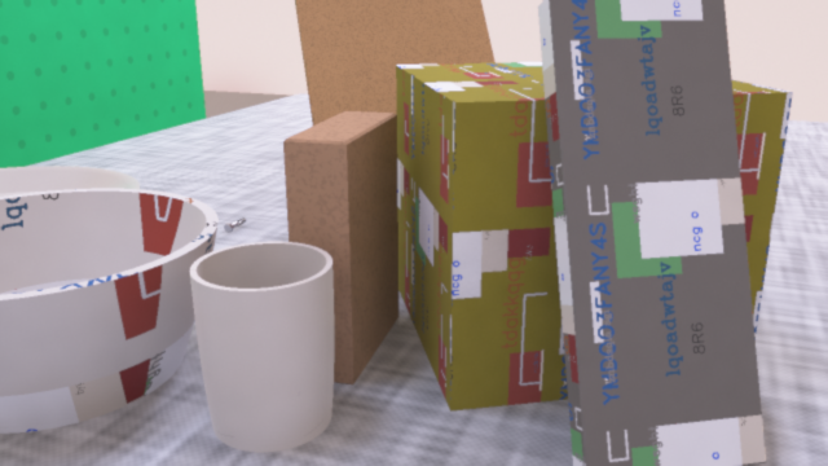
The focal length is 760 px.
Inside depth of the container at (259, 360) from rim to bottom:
4.4 cm
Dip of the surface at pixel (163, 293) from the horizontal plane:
74°
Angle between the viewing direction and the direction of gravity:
72°
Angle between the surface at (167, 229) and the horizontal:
73°
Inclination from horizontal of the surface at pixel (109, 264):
71°
